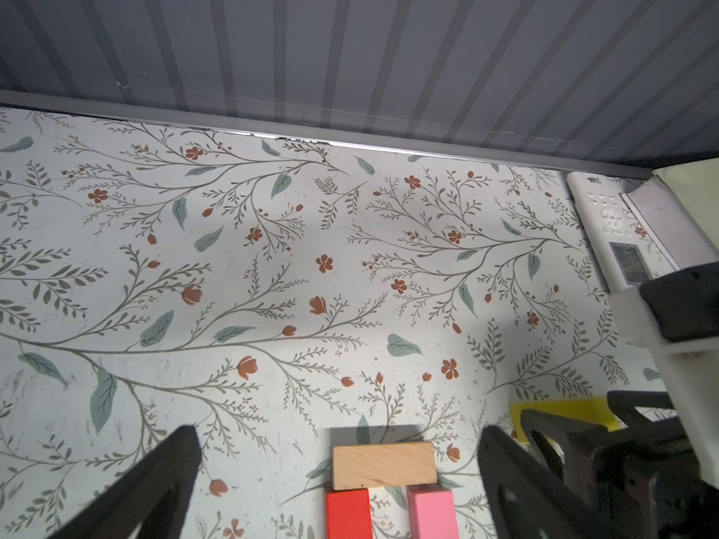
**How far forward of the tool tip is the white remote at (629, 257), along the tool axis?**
Around 24.2 cm.

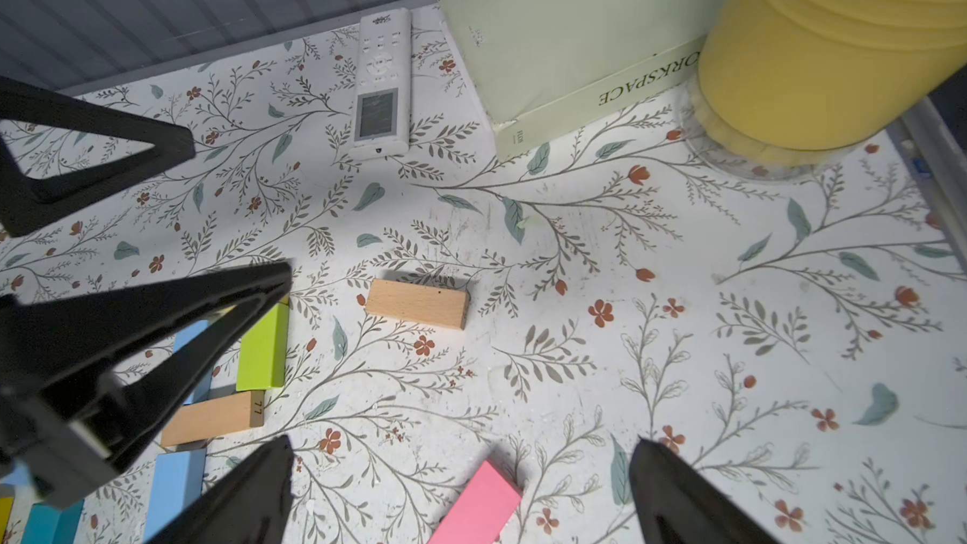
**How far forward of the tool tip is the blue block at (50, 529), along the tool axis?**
Around 8.8 cm.

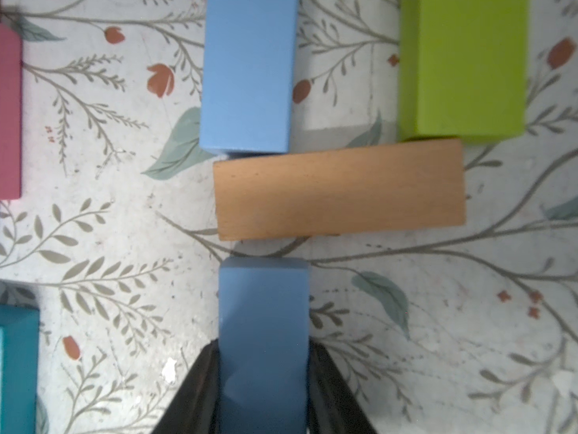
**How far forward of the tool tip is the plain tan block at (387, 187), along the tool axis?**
Around 1.1 cm.

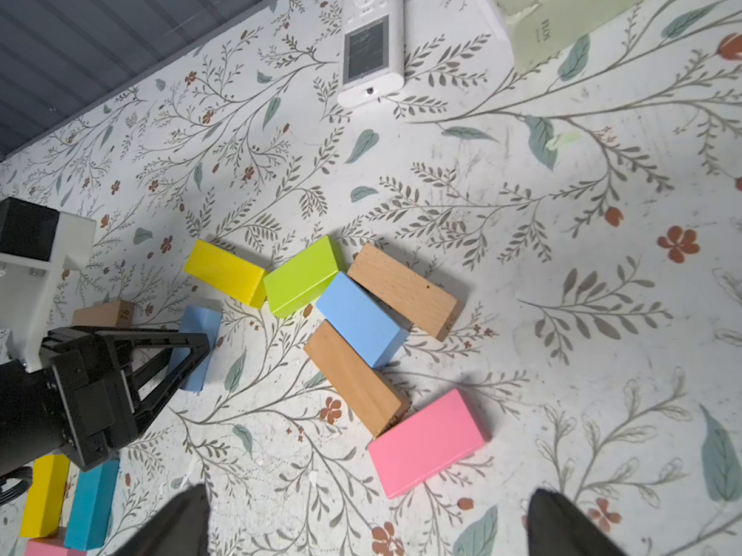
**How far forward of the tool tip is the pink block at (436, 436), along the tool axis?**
Around 9.6 cm.

